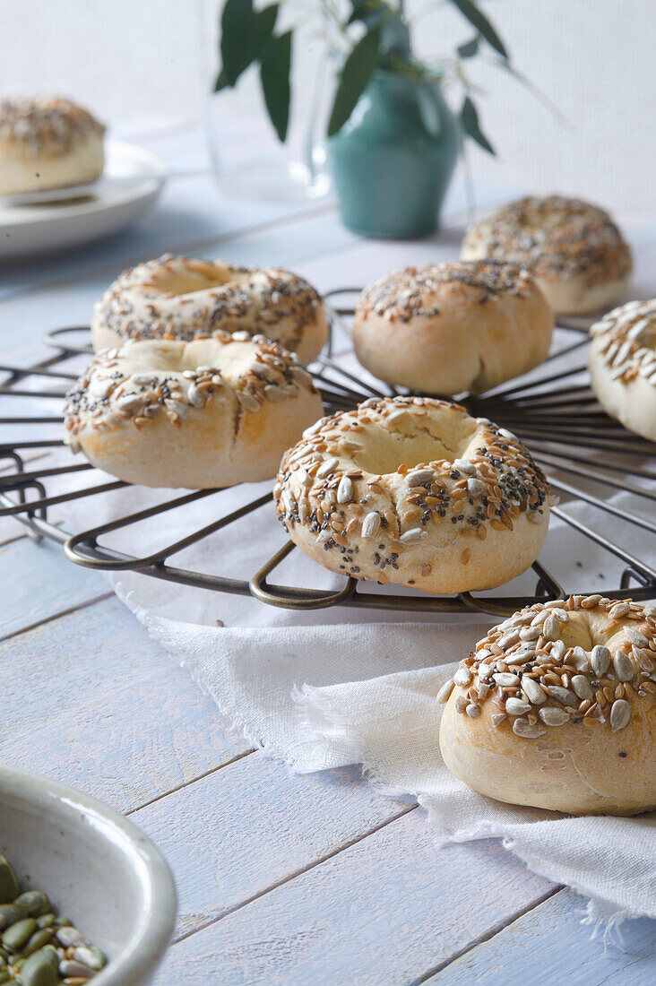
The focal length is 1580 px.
Operator: Give the depth of the spot at (423, 641) relative to the camera.
Robot: Roughly 61.0 centimeters from the viewpoint.
Operator: How much distance separates the camera from the bagel at (413, 496)?
Robot: Looks like 59.7 centimeters.
Operator: How far off is the turquoise ceramic vase at (395, 158) from the bagel at (413, 496)?
Robot: My estimate is 48.2 centimeters.
Operator: Can you tell how far the green leaf at (277, 81) is from the camera?
Robot: Approximately 96.4 centimeters.
Operator: What's the depth to the turquoise ceramic vase at (395, 158)?
Robot: Roughly 102.6 centimeters.
Operator: I'm trying to figure out if the spot at (638, 428) or the spot at (186, 762) is closer to the camera. Which?
Robot: Going with the spot at (186, 762).
Operator: I'm checking: the spot at (53, 274) further than 170 centimeters from the camera? Write 1 for yes and 0 for no.
Robot: 0
